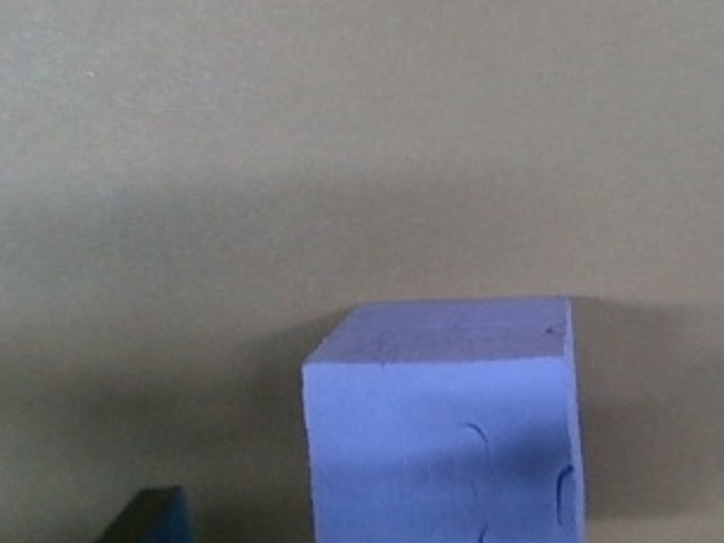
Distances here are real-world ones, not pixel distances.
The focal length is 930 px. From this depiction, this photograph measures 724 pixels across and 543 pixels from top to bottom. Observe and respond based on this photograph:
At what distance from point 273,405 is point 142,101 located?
9.4 cm

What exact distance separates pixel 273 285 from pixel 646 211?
10.7cm

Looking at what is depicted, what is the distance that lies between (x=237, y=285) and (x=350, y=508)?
0.09m

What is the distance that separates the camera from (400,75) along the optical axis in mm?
253

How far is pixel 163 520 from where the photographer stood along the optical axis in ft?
0.49

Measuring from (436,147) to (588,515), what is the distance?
11.2 centimetres

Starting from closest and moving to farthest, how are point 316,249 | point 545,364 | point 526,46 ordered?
point 545,364
point 526,46
point 316,249

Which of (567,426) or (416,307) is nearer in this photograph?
(567,426)

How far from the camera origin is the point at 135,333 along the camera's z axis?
28.7cm

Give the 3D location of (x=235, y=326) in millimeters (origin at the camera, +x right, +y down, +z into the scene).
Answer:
(-35, 15, 279)

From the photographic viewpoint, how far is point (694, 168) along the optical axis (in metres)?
0.24

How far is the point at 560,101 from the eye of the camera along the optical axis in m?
0.24

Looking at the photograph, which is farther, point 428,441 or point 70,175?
point 70,175

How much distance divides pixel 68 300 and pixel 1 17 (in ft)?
0.27

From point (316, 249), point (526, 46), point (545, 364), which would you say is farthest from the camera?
point (316, 249)

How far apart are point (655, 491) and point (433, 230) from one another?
9.6 cm

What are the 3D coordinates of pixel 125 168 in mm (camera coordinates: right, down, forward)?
(-66, -30, 278)

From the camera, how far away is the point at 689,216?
24.1cm

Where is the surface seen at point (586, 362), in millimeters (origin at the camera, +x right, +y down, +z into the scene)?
(62, 25, 255)

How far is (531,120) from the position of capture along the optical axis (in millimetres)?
247

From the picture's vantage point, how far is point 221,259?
276mm

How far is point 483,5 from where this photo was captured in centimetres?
24.4

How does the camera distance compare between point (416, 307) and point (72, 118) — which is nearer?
point (416, 307)
